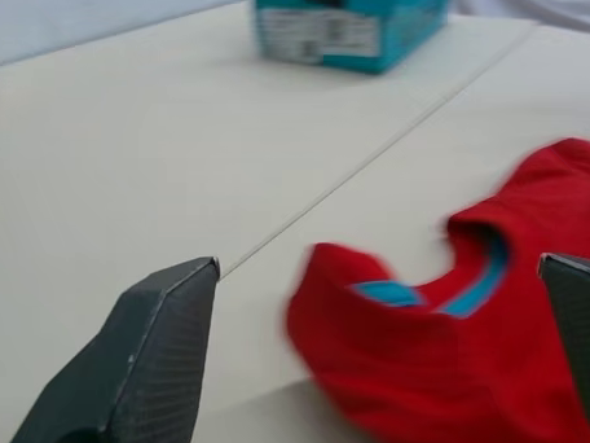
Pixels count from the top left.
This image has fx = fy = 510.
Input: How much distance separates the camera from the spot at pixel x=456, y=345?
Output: 15 cm.
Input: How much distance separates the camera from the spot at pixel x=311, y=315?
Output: 17 cm.
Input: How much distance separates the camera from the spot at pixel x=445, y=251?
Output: 26 cm.
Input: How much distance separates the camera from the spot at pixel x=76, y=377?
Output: 6 cm.
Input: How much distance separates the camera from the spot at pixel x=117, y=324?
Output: 7 cm.
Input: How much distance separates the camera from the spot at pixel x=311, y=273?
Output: 17 cm.
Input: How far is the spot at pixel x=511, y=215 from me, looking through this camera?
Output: 24 cm.
